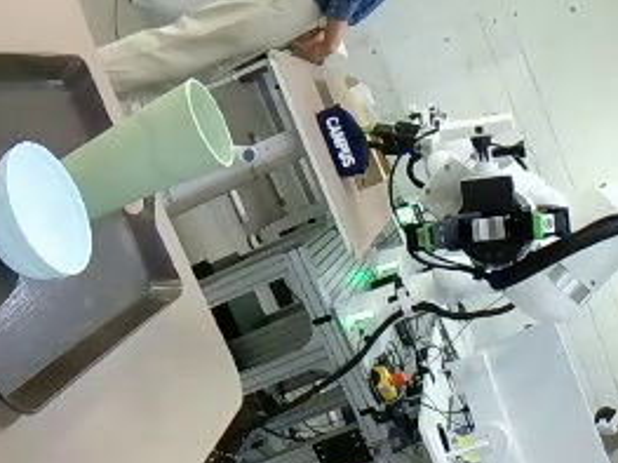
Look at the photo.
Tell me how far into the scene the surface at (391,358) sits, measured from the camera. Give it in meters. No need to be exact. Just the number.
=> 2.6
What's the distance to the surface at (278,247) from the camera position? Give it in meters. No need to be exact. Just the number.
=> 2.6
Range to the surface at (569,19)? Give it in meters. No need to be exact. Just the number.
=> 5.1
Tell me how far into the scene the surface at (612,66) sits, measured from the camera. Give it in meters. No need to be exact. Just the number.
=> 5.0
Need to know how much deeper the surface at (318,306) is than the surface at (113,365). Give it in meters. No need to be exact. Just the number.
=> 1.6
